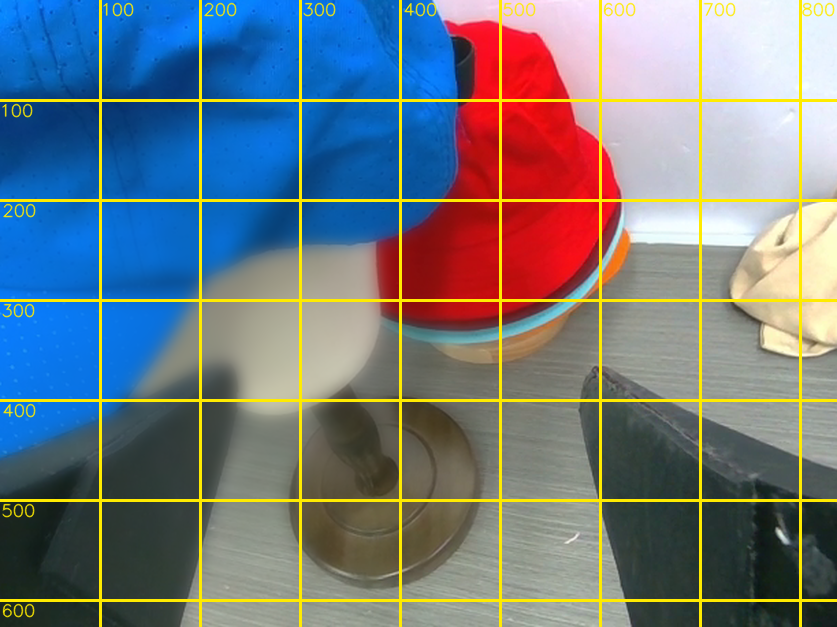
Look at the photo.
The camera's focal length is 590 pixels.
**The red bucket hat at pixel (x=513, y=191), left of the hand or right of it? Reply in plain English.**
In this image, the red bucket hat at pixel (x=513, y=191) sits on the gripper's right.

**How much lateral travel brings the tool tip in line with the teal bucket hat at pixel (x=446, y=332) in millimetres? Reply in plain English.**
The TCP must translate sideways to align with the teal bucket hat at pixel (x=446, y=332), by 27 mm right.

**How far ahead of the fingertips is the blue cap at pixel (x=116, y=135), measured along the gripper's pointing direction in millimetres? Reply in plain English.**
The along-axis distance from the fingertips to the blue cap at pixel (x=116, y=135) works out to 47 mm.

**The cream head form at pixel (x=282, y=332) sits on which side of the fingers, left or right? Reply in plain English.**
The side of the gripper that the cream head form at pixel (x=282, y=332) is on is the left.

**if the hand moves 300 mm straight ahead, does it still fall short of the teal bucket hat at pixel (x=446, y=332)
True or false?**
false

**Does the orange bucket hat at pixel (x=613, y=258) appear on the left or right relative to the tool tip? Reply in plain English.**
To center on the orange bucket hat at pixel (x=613, y=258), the arm must translate right.

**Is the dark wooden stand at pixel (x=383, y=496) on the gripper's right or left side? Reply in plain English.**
To bring the tool in line with the dark wooden stand at pixel (x=383, y=496), nudge it left.

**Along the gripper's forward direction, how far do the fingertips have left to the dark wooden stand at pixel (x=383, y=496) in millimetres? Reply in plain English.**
Along the gripper's pointing direction, the dark wooden stand at pixel (x=383, y=496) lies ahead of the fingertips by 96 mm.

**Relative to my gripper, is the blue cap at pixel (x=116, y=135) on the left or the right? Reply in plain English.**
In this image, the blue cap at pixel (x=116, y=135) sits on the gripper's left.

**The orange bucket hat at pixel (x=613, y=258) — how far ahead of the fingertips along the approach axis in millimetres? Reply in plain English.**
The approach depth from the fingertips to the orange bucket hat at pixel (x=613, y=258) is about 259 mm.

